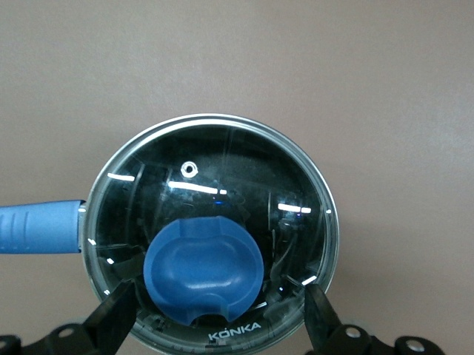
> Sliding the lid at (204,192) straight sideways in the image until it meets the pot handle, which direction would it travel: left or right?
left
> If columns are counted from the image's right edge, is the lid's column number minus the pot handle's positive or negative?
negative
